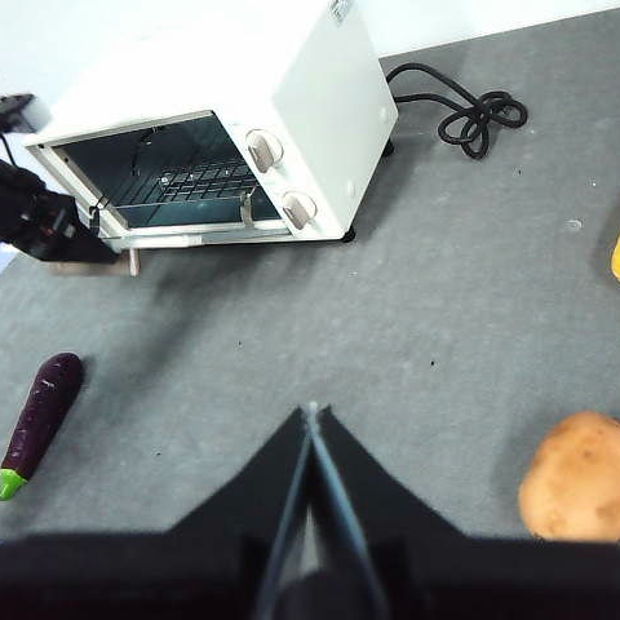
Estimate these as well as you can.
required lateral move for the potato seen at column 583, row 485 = right
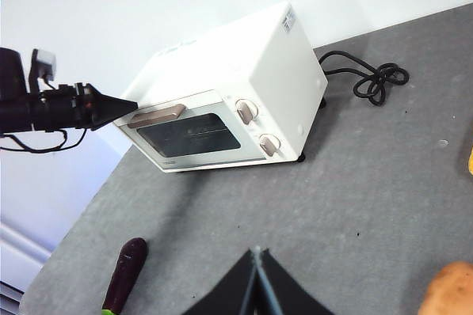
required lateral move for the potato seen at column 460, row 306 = right
